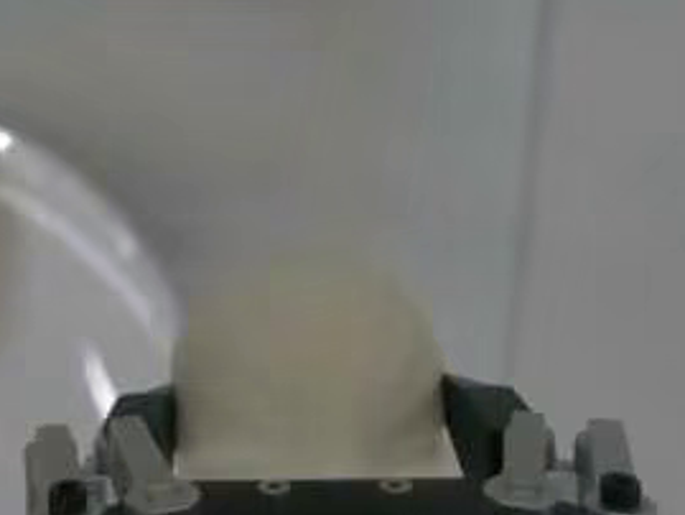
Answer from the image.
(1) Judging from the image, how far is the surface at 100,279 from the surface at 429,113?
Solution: Approximately 22 cm
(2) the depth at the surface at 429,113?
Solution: Approximately 50 cm
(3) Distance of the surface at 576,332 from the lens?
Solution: Approximately 54 cm
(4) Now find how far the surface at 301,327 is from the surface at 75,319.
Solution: Approximately 19 cm
